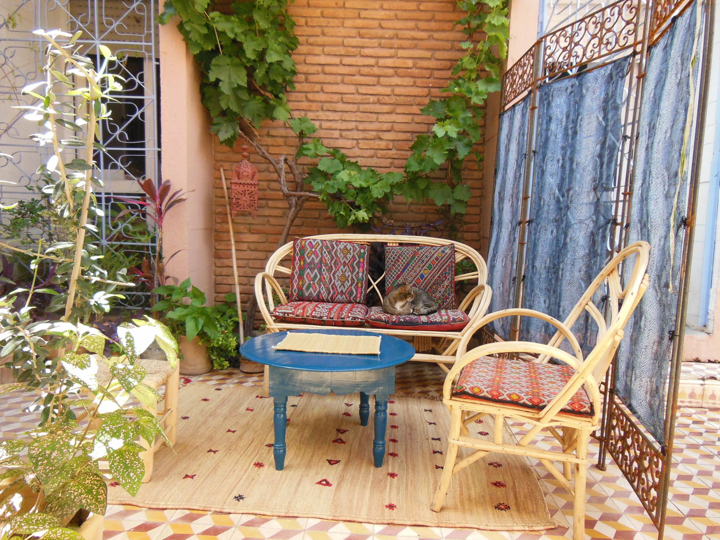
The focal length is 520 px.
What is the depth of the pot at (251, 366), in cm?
325.9
